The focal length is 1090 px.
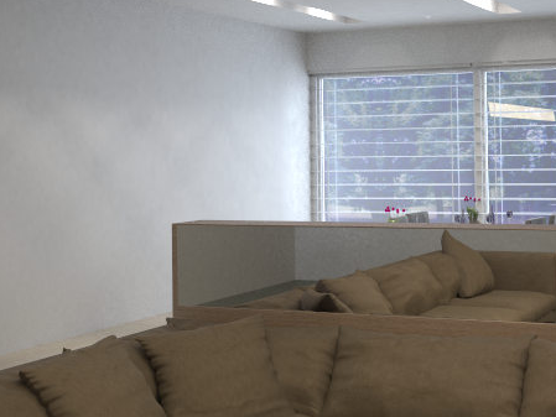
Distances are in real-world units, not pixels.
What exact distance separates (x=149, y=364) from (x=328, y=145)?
7.77 metres

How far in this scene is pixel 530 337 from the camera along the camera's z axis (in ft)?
11.8

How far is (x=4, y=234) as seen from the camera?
7.31 metres

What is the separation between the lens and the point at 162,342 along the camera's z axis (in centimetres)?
372

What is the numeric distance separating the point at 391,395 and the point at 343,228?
0.71 meters

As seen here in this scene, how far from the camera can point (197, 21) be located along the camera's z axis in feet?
30.7

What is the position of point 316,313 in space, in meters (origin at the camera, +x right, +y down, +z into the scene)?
(0.15, 0.39, 4.12)

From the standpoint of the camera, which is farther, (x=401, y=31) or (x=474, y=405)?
(x=401, y=31)

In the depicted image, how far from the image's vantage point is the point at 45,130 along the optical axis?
7641mm

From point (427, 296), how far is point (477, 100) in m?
6.87

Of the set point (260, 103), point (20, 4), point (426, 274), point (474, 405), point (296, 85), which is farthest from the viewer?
point (296, 85)

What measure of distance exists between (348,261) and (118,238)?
4605 millimetres

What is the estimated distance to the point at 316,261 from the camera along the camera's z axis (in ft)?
13.5

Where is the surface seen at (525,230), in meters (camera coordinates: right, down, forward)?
(0.85, 0.08, 3.74)

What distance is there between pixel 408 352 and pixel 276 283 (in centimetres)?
72

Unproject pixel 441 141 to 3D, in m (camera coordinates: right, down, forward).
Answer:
(1.61, -0.66, 10.69)

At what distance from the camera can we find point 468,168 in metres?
10.7

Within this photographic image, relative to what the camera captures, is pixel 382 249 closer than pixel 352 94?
Yes

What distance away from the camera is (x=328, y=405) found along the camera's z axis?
372 centimetres

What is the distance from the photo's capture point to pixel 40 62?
7.58 meters

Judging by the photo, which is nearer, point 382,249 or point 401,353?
point 401,353

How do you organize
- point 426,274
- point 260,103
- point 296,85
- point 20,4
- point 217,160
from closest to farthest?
1. point 426,274
2. point 20,4
3. point 217,160
4. point 260,103
5. point 296,85

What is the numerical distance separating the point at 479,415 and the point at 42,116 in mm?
4876
